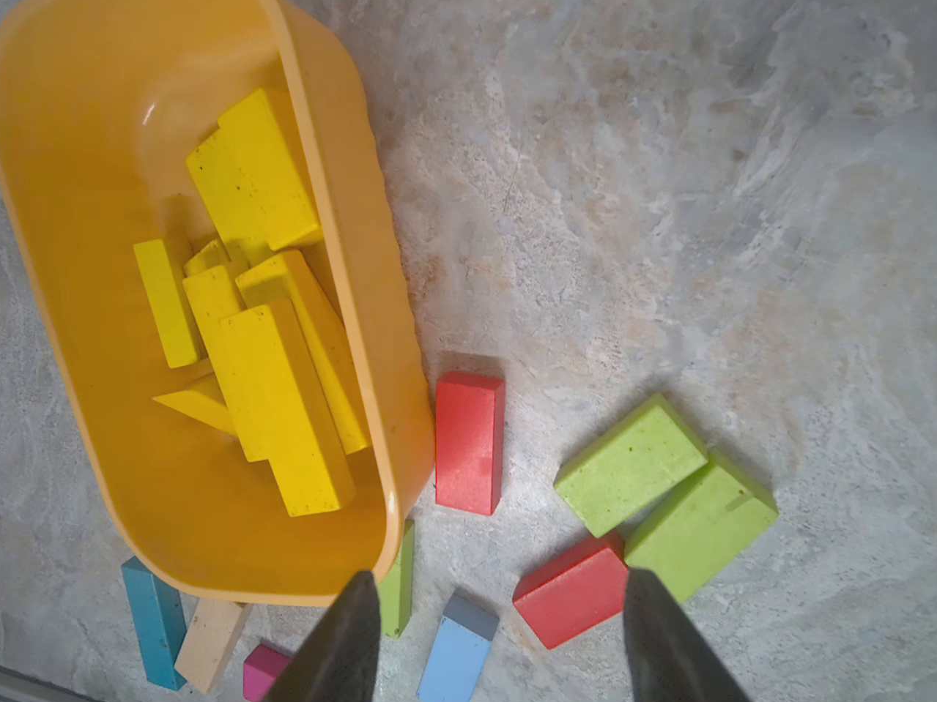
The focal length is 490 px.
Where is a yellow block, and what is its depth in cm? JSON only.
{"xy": [280, 407], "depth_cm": 21.6}
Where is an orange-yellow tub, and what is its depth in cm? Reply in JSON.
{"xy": [153, 35], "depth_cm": 22.0}
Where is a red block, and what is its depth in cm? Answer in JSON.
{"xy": [568, 596], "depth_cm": 23.0}
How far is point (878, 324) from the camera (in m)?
0.184
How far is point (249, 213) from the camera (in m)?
0.235
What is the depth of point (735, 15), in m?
0.179
